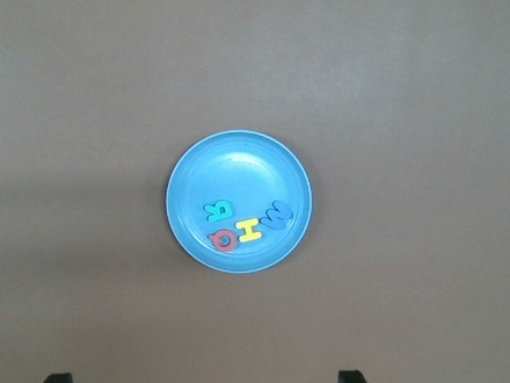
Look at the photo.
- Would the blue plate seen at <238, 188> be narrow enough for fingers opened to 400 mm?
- Yes
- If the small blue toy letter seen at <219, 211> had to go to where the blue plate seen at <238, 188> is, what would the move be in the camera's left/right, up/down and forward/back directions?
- Right by 26 mm, up by 32 mm, back by 4 mm
